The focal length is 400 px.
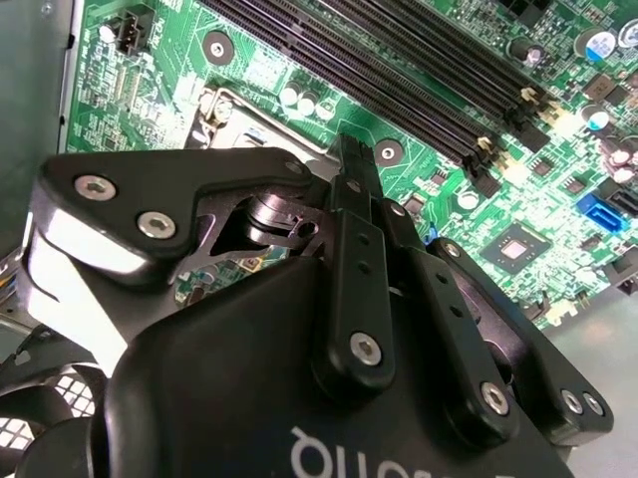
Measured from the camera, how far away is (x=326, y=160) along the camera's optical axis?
0.157 meters

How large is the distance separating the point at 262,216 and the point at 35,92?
0.392 feet

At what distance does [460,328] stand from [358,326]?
0.089ft

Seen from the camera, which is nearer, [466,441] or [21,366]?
[466,441]

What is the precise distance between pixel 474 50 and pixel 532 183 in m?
0.060

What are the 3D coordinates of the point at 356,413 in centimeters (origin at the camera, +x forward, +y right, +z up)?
(6.7, 0.7, -3.0)

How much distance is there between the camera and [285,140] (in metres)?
0.155

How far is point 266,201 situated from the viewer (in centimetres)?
11.5

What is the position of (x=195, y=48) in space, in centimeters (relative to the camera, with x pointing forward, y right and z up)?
(14.5, -4.5, 7.0)

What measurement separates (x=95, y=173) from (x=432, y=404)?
8.0cm

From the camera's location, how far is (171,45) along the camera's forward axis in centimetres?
14.6

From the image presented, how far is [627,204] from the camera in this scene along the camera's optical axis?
14.5 centimetres

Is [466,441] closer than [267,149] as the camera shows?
Yes

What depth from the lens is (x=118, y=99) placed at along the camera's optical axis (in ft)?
0.534

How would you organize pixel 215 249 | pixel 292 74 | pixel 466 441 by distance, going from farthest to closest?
pixel 292 74 > pixel 215 249 > pixel 466 441

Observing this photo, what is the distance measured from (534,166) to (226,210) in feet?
0.385

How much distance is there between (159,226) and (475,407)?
0.220ft

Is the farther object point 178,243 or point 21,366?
point 21,366

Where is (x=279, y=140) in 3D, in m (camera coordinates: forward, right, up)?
(0.156, -0.015, 0.038)

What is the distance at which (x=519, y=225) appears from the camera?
16.6cm

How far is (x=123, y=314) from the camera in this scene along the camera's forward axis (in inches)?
2.80

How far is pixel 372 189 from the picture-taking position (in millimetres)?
137

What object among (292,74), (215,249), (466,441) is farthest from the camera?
(292,74)
